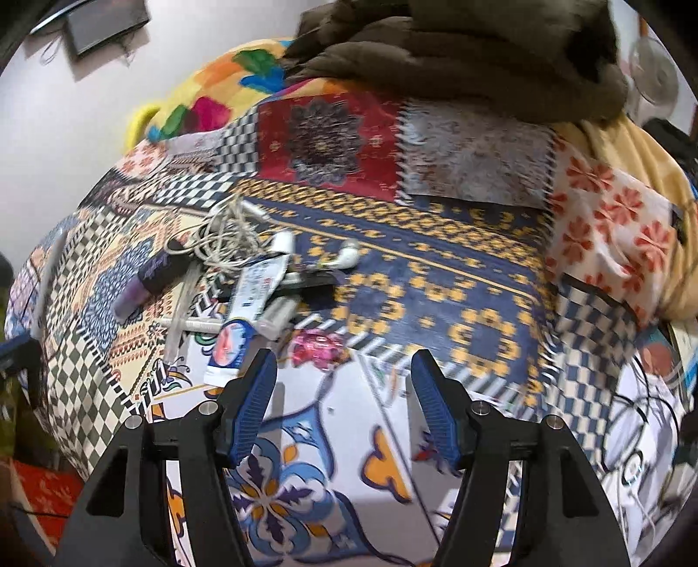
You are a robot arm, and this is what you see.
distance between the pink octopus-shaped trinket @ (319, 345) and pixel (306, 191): 5 inches.
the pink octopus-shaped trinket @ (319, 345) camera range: 6 inches.
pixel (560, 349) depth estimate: 6 inches.
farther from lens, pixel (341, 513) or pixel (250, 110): Pixel (250, 110).
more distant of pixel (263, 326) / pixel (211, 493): Pixel (263, 326).
